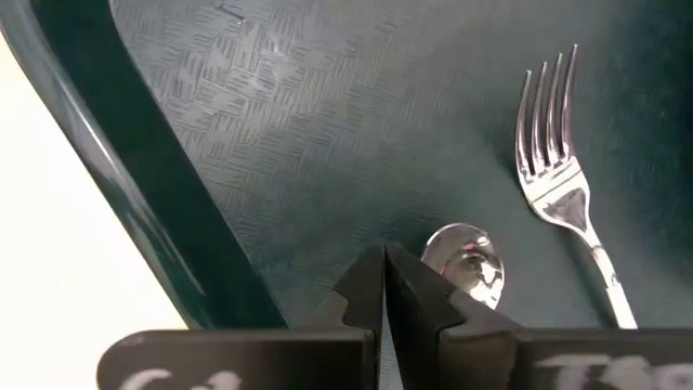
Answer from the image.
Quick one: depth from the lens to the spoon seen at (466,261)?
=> 135 mm
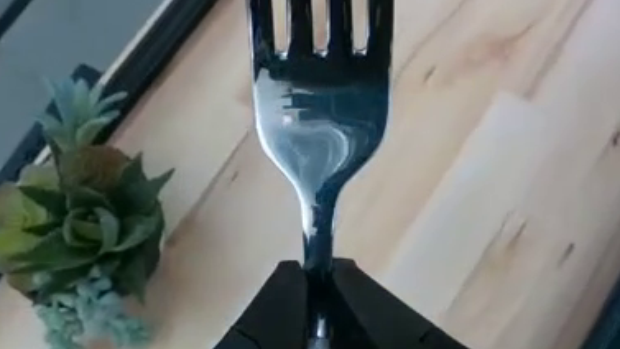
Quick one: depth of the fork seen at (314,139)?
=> 99 mm
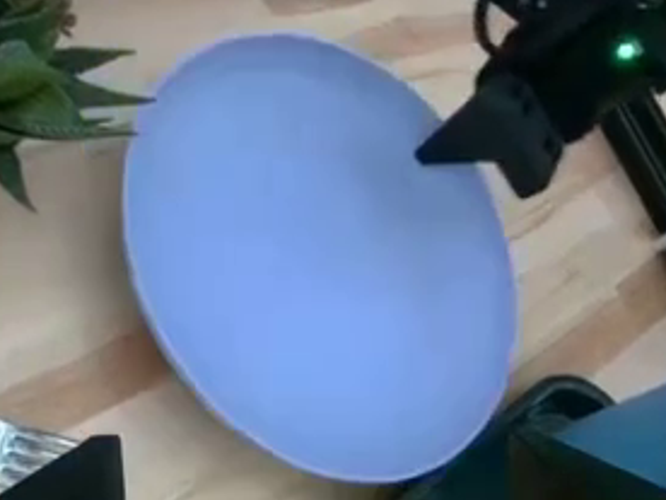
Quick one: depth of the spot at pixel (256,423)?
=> 360 mm
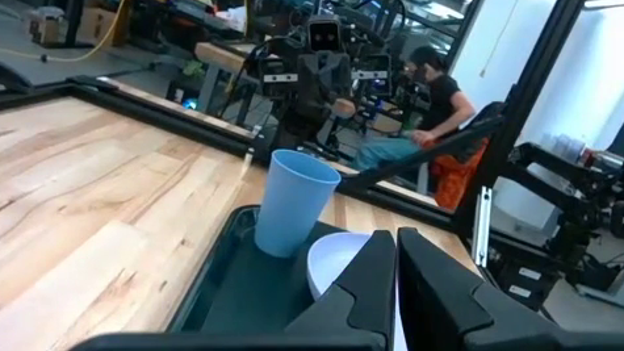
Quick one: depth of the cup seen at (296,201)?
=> 467 mm
